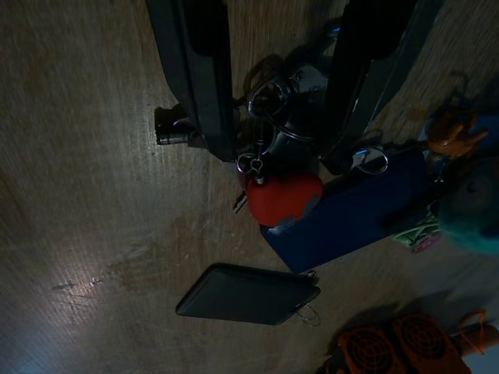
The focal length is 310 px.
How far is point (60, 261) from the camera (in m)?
0.178
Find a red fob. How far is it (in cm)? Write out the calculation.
Pixel: (279, 202)
Endpoints: (247, 202), (319, 198)
Apparent span = √((319 - 247)² + (202 - 198)²) = 72 px
Actual span ≈ 3.9 cm
Depth = focal length × actual span / apparent span = 310 × 3.9 / 72 = 16.8 cm
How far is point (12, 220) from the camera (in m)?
0.150
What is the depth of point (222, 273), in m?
0.216
